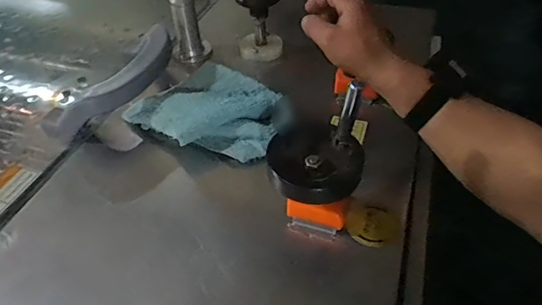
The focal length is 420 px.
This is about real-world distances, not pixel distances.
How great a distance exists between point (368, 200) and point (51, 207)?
0.373 metres

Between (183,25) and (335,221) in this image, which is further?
(183,25)

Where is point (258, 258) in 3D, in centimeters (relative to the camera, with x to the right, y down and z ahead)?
(-1.3, 11.4, 45.3)

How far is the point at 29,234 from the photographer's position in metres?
0.475

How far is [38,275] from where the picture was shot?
0.436 metres

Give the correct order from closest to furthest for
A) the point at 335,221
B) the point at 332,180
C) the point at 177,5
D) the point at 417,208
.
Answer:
the point at 332,180 → the point at 335,221 → the point at 417,208 → the point at 177,5

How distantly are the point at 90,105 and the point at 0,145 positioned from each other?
16.8 cm

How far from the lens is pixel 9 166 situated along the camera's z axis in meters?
0.570

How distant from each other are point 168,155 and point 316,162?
23.6 centimetres

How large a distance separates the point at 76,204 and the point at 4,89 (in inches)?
14.10

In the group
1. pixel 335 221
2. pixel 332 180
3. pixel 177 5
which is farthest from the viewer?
pixel 177 5

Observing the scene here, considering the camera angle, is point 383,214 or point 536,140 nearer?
point 536,140

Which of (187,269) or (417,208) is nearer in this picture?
(187,269)

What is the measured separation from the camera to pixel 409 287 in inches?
17.83

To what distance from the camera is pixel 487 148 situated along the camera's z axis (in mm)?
439

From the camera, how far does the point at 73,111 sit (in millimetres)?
554

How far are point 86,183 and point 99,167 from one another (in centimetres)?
3.5

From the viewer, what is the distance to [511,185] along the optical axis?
434mm

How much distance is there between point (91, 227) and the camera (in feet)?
1.538

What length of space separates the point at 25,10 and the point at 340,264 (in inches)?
35.49

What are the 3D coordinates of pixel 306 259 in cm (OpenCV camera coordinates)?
(3.8, 11.5, 45.5)

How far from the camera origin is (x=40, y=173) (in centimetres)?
55.0

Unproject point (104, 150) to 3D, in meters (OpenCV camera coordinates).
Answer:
(-0.230, -0.002, 0.586)
